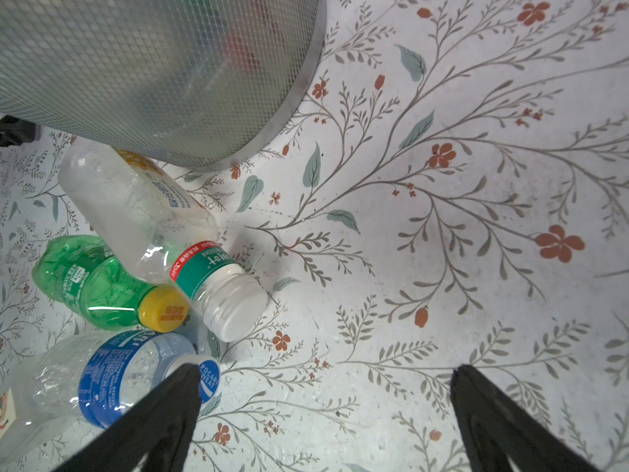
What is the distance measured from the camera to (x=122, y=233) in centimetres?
19.5

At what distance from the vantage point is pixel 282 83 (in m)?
0.191

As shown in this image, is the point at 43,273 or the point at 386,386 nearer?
the point at 386,386

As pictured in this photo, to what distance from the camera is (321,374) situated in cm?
18.3

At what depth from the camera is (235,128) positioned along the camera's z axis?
0.195 metres

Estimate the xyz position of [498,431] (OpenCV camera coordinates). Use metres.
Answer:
(0.049, 0.049, 0.068)

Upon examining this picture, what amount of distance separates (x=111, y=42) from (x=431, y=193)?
0.182 metres

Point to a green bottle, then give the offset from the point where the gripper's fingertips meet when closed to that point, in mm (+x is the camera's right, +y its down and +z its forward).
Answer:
[92,281], offset (-173, -16, 116)

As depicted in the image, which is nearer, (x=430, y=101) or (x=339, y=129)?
(x=430, y=101)

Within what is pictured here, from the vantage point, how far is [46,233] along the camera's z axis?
1.254ft

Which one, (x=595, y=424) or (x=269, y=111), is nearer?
(x=595, y=424)

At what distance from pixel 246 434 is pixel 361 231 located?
167 millimetres

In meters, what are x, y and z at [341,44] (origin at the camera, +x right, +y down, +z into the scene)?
(0.022, -0.140, 0.201)

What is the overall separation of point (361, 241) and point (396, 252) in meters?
0.024

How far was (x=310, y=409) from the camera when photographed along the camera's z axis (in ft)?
0.604

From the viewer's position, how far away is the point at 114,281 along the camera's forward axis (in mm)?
212

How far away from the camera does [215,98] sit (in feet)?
0.559
